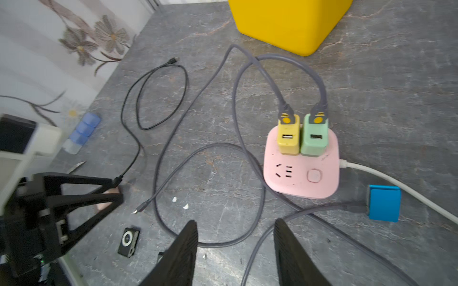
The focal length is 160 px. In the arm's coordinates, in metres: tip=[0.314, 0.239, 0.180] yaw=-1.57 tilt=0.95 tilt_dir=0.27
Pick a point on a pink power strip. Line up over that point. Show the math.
Pink power strip: at (300, 177)
Spot straight below the gripper: (272, 225)
Offset right in the picture ≈ 0.048 m
Offset up in the picture ≈ 0.055 m
Picture right, in the arm's axes = (cos(yaw), sin(yaw)) = (cos(-1.57), sin(-1.57)) = (0.001, -1.000)
Picture up, in the arm's axes = (-sin(yaw), cos(yaw)) = (1.000, 0.001)
Move = offset right · picture right + offset up · picture up = 0.048 · (0.001, -1.000) + 0.055 · (1.000, 0.001) = (0.055, -0.048) m
Target = tip + move = (0.314, 0.239) + (0.055, -0.048) = (0.369, 0.191) m
Distance to move = √(0.055² + (-0.048)²) = 0.073 m
Lined up before moving (within 0.02 m)? 0.073 ≥ 0.02, so no
